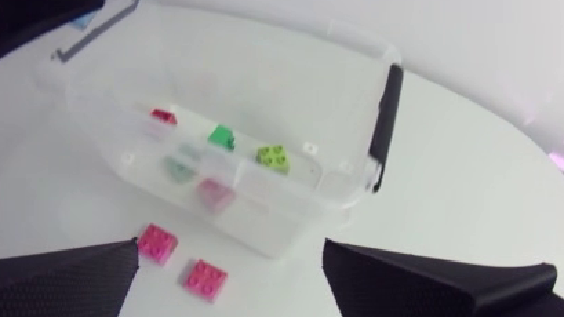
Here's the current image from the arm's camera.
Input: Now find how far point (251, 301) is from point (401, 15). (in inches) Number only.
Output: 19.9
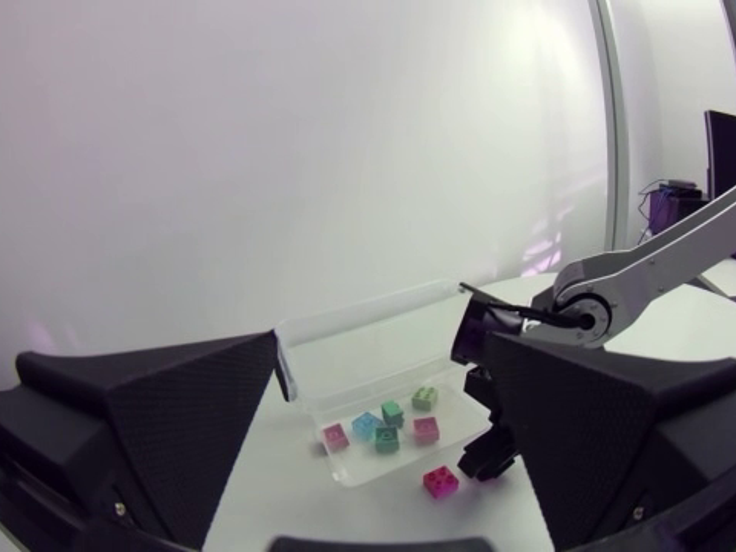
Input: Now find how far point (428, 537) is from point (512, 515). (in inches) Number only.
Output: 3.8
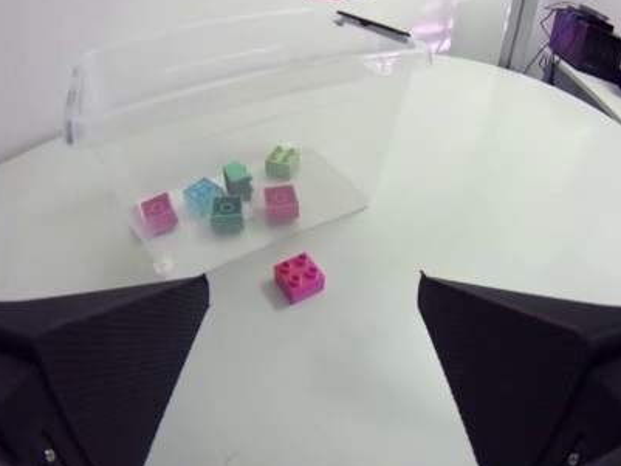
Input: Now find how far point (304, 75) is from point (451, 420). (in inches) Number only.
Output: 10.3
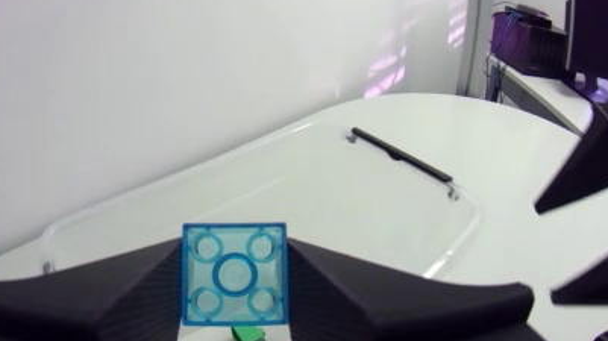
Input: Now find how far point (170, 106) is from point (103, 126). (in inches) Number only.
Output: 4.5
